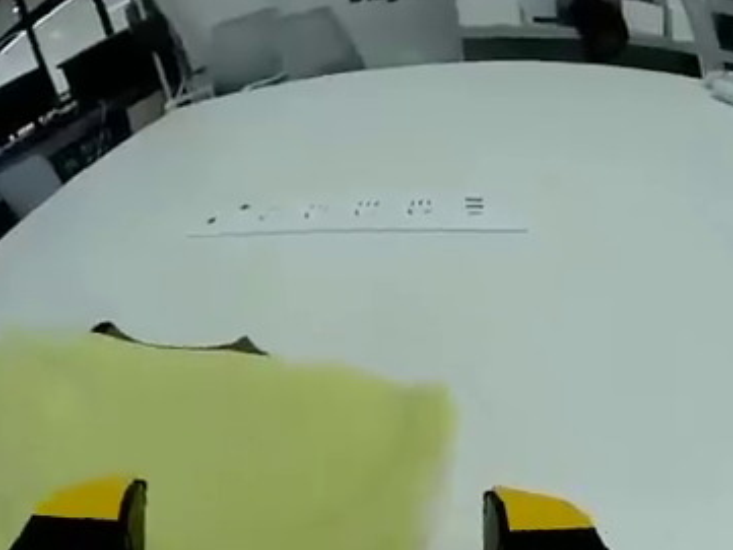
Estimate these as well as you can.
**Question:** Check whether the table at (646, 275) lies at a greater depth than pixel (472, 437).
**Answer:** yes

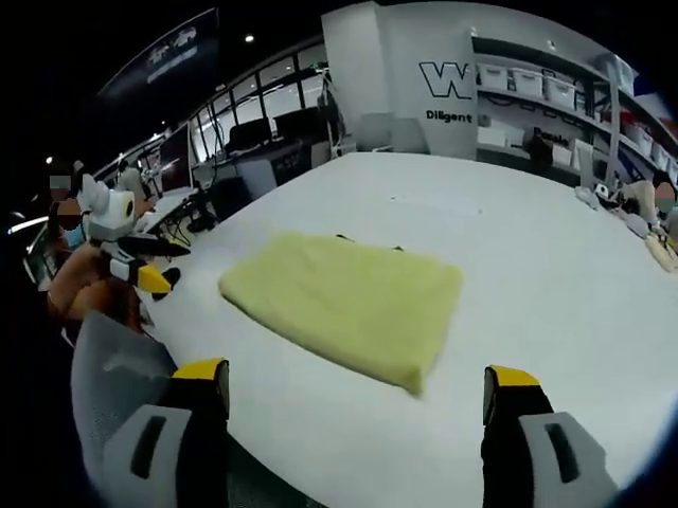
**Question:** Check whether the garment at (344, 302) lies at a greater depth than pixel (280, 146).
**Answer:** no

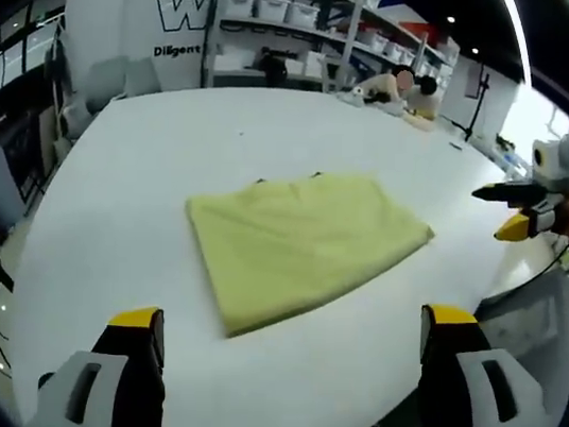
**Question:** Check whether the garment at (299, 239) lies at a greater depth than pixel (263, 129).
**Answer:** no

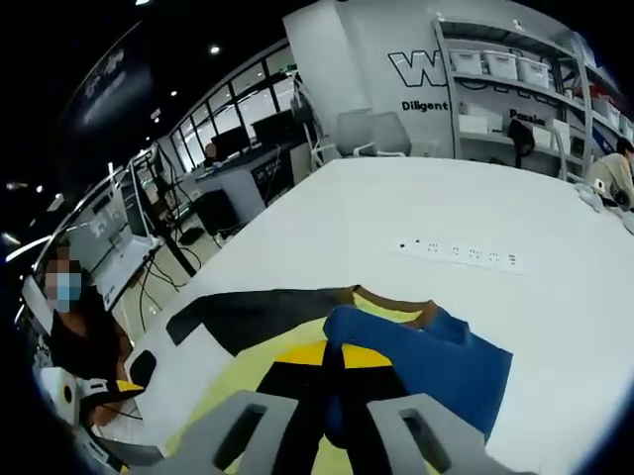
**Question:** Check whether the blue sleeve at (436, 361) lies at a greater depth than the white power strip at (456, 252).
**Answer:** no

